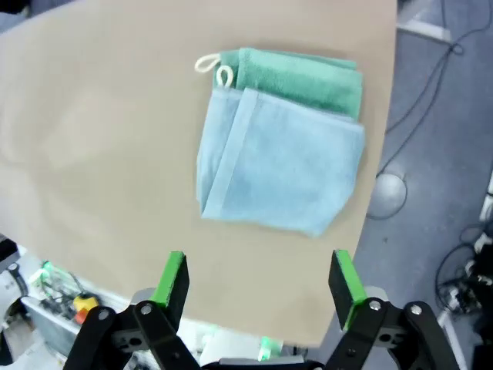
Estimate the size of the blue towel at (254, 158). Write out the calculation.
True span: about 18.6 cm
Edge pixels: (200, 147), (354, 180)
Apparent span = sqrt((354 - 200)^2 + (180 - 147)^2) = 157 px
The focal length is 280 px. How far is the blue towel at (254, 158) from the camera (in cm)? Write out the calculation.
Depth = focal length * true span / apparent span = 280 * 18.6 / 157 = 33.2 cm
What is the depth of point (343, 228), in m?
0.375
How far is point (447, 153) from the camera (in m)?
1.072
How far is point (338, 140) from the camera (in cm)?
28.6
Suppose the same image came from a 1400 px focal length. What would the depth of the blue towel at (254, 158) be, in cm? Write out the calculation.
Depth = focal length * true span / apparent span = 1400 * 18.6 / 157 = 165.9 cm
